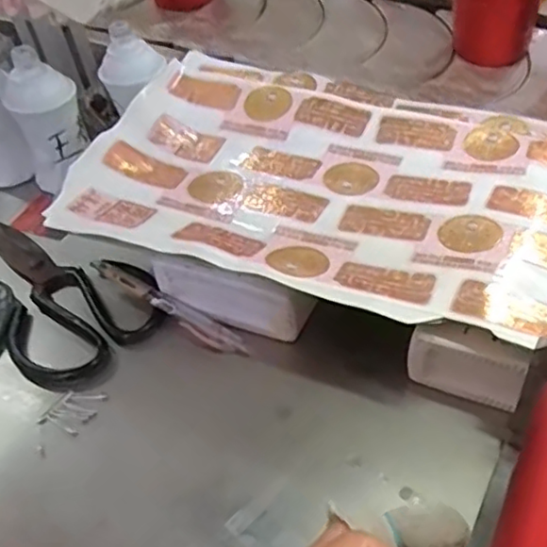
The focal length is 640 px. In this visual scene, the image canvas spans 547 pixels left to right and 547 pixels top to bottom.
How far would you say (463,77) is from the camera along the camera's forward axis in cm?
60.4

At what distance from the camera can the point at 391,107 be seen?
0.514m

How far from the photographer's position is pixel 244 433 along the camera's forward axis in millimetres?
394

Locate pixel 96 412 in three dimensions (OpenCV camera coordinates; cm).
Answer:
(-11.1, 8.8, 42.1)

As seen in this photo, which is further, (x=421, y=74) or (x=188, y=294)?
(x=421, y=74)

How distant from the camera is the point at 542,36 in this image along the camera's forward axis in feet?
2.014

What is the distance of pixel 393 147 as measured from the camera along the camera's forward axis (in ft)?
1.610

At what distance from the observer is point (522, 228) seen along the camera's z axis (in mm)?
404

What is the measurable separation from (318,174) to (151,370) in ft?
0.606

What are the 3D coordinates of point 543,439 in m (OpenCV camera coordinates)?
(0.108, 0.067, 0.248)

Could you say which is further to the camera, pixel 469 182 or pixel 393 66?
pixel 393 66

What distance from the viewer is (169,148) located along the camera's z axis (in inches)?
20.58

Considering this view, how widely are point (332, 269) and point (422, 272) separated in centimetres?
5.7

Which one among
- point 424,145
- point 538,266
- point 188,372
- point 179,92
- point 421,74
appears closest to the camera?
point 538,266

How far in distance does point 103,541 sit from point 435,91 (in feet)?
1.510

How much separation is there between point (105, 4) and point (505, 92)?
0.356m

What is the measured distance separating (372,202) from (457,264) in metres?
0.089

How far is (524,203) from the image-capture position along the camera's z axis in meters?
0.426

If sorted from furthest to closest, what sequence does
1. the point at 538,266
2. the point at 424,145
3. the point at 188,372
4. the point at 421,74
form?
the point at 421,74
the point at 424,145
the point at 188,372
the point at 538,266

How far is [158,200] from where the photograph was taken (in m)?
0.476

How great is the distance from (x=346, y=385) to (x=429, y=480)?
0.275 ft

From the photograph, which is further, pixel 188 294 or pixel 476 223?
pixel 188 294

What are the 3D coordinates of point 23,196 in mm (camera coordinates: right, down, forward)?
(-220, -68, 594)
